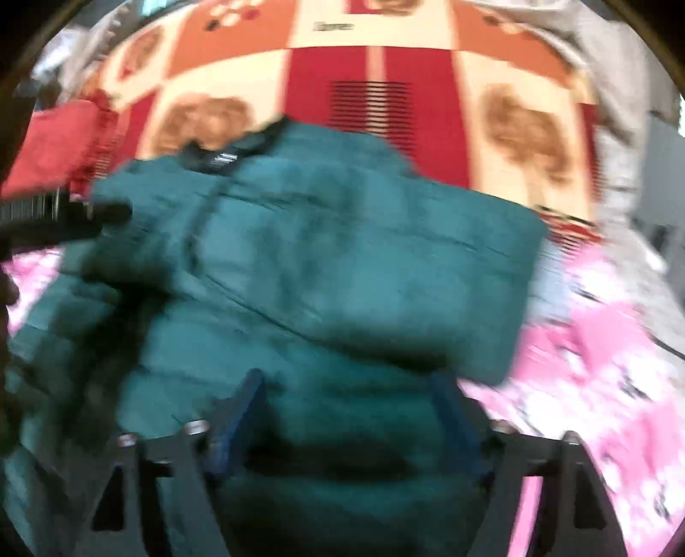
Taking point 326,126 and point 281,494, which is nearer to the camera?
point 281,494

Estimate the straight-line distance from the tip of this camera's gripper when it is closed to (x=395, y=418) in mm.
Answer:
41

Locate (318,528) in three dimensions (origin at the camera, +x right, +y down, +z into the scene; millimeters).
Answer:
(-12, 104, 90)

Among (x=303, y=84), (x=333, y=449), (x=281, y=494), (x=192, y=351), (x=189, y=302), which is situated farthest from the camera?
(x=303, y=84)

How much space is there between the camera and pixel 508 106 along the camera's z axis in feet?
0.850

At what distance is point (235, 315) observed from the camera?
0.177 m

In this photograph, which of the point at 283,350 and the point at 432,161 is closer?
the point at 283,350

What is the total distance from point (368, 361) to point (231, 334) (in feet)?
0.307

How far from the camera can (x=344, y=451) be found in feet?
0.397

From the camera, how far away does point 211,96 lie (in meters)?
0.278

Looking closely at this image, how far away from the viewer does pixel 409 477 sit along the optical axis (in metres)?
0.114

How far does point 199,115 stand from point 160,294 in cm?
31.6

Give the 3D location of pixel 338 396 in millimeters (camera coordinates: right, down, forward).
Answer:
(-3, 52, 144)

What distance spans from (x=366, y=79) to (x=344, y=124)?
8.5cm

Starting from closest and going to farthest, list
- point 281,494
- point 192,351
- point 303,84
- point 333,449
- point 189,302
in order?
point 281,494 < point 333,449 < point 192,351 < point 189,302 < point 303,84

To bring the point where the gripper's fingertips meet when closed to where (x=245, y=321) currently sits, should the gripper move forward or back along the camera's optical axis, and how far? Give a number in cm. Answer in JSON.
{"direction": "forward", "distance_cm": 4.7}

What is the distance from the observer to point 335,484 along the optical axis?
0.355 ft

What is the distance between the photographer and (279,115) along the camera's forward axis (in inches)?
11.41

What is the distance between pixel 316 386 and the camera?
147 millimetres

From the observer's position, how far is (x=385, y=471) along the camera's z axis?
0.116 m

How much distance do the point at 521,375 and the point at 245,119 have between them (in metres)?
0.460

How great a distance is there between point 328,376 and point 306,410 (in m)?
0.027

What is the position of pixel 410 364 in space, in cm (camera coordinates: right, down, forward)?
(4.3, 3.9, 16.6)

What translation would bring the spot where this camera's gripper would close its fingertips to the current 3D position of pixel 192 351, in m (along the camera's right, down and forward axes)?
(-0.101, -0.005, 0.023)

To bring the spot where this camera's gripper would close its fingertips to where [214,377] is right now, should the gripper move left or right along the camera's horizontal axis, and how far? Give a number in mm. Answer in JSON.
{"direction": "left", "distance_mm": 78}

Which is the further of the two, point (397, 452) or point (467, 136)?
point (467, 136)

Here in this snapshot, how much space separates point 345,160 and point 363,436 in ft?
0.888
